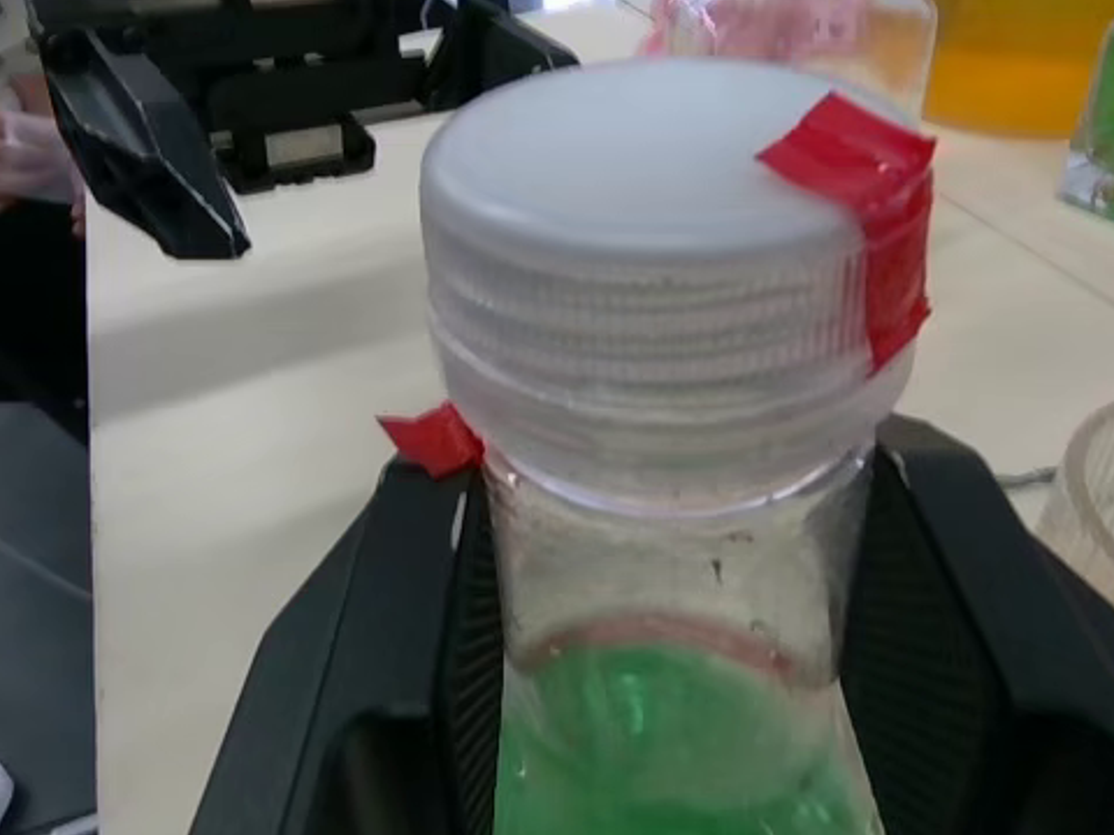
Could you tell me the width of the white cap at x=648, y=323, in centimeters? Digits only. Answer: 3.2
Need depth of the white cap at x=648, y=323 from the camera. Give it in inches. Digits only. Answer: 2.3
